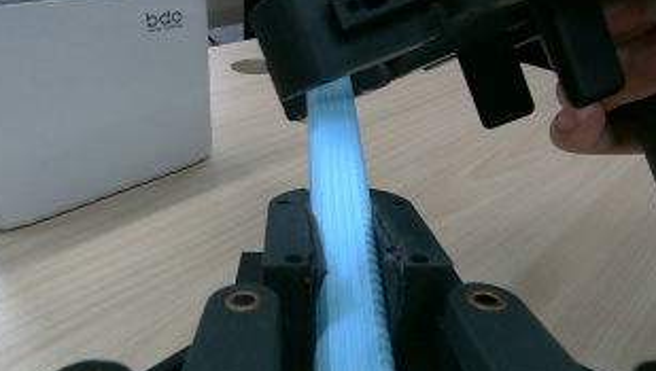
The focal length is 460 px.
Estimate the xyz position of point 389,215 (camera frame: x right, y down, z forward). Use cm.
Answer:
(1.2, 0.6, 9.2)

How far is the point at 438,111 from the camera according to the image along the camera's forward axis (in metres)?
0.405

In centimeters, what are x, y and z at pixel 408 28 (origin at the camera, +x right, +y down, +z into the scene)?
(1.9, -3.7, 11.1)

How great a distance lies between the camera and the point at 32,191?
22.5cm

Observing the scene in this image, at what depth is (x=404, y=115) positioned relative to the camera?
1.284 ft

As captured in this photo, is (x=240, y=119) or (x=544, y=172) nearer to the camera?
(x=544, y=172)

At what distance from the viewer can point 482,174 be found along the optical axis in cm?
31.6

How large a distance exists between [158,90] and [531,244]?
221mm

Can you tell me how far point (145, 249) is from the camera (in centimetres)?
22.6

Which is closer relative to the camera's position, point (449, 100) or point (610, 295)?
point (610, 295)

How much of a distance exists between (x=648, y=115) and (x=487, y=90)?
0.052 metres

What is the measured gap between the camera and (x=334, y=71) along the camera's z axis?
10.9cm

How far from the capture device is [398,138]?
354mm

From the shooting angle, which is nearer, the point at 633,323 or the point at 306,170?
the point at 633,323

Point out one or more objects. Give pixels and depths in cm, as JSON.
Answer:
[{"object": "handle", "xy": [349, 283], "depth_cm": 8.3}, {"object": "white holder", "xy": [49, 79], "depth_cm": 20.7}]

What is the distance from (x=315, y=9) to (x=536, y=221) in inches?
8.50

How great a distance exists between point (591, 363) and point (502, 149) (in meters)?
0.189

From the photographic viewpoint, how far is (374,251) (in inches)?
3.53
